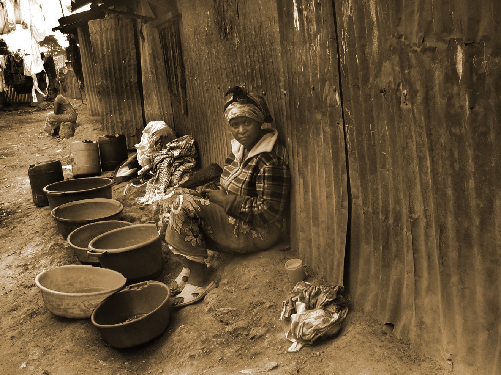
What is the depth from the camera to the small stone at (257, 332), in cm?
304.1
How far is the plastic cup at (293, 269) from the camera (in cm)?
323.4
